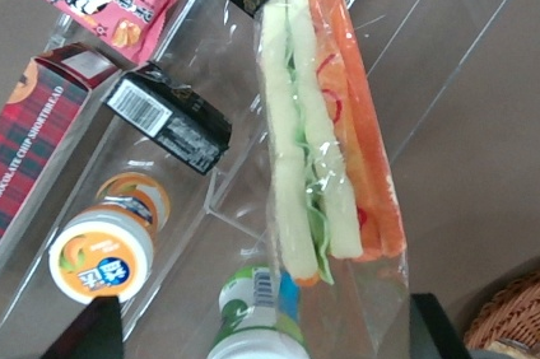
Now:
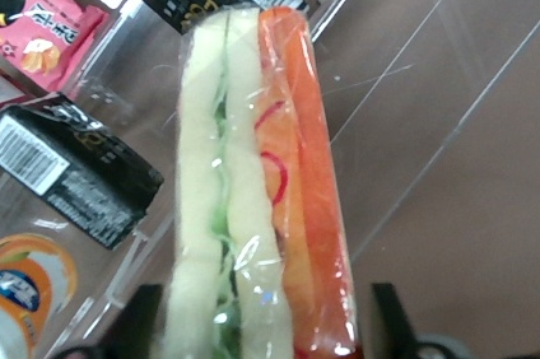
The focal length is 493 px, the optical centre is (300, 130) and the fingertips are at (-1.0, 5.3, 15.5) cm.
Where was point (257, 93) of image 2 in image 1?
[316, 50]
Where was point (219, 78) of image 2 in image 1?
[286, 41]
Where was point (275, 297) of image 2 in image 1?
[342, 177]
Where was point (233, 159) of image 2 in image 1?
[304, 95]
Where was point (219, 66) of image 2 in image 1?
[285, 33]
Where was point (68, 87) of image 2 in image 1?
[154, 56]
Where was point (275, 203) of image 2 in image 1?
[335, 122]
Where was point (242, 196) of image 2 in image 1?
[313, 118]
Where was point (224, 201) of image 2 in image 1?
[302, 123]
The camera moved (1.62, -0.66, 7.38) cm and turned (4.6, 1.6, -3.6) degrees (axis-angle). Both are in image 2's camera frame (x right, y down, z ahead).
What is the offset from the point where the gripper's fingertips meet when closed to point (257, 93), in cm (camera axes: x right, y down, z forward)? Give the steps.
In image 1: (316, 50)
Lens distortion: small
Without the rotation = (316, 50) rotated by (-4.6, -1.6, 3.6) degrees = (306, 91)
Shift in x = 306 - 257 = 49 px
Pixels from centre = 306 - 300 = 6 px
Depth = (focal length × move right - pixels from centre × move ahead) / shift = (493 × 1.62 - 6 × 7.38) / 49 = (798.66 - 44.28) / 49 = 754.38 / 49 = 15.4 cm
Right of the camera = (x - centre x) × depth / focal length = (257 - 300) × 15.4 / 493 = -1.3 cm
Down from the camera = (y - centre y) × depth / focal length = (93 - 130) × 15.4 / 493 = -1.2 cm
Offset = (right, down, depth) - fingertips = (-1.3, -1.2, 15.4) - (-1.0, 5.3, 15.5) = (-0.3, -6.5, -0.1) cm
Between the fingers? no
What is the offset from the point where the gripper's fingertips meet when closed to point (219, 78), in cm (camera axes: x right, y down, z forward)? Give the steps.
In image 1: (286, 41)
Lens distortion: small
Without the rotation = (286, 41) rotated by (-4.6, -1.6, 3.6) degrees = (277, 80)
Shift in x = 277 - 219 = 58 px
Pixels from centre = 277 - 300 = -23 px
Depth = (focal length × move right - pixels from centre × move ahead) / shift = (493 × 1.62 - (-23) × 7.38) / 58 = (798.66 - (-169.74)) / 58 = 968.4 / 58 = 16.7 cm
Right of the camera = (x - centre x) × depth / focal length = (219 - 300) × 16.7 / 493 = -2.7 cm
Down from the camera = (y - centre y) × depth / focal length = (78 - 130) × 16.7 / 493 = -1.8 cm
Offset = (right, down, depth) - fingertips = (-2.7, -1.8, 16.7) - (-1.0, 5.3, 15.5) = (-1.7, -7.1, 1.2) cm
Between the fingers? no
